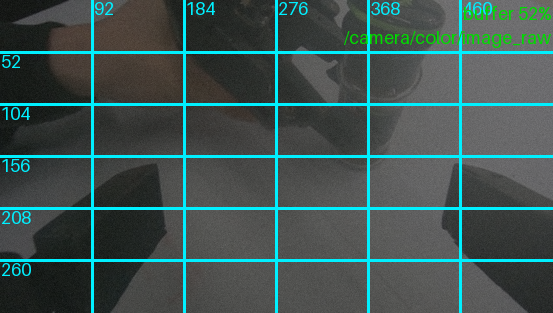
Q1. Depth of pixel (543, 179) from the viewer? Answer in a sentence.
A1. Relative to the camera, pixel (543, 179) sits at a depth of 186 mm.

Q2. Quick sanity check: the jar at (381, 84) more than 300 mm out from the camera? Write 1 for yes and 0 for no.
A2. 0

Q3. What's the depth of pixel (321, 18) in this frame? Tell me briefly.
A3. From the lens, pixel (321, 18) is about 164 mm away.

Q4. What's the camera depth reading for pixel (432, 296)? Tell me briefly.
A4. The camera sees pixel (432, 296) at a depth of 158 mm.

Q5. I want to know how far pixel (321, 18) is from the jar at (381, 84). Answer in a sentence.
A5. Measured in 3D, the distance from pixel (321, 18) to the jar at (381, 84) is 60 mm.

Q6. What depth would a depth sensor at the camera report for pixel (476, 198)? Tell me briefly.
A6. The range from the camera to pixel (476, 198) is 79 mm.

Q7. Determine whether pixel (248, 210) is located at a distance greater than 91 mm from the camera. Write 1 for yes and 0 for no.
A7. 1

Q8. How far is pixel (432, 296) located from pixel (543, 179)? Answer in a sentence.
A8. Taking depth into account, pixel (432, 296) and pixel (543, 179) are 112 mm apart.

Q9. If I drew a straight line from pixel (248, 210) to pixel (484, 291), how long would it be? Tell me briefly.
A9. The 3D distance between pixel (248, 210) and pixel (484, 291) comes to 145 mm.

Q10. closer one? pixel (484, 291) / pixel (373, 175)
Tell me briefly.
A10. Depth-wise, of pixel (484, 291) and pixel (373, 175), the nearer is pixel (484, 291).

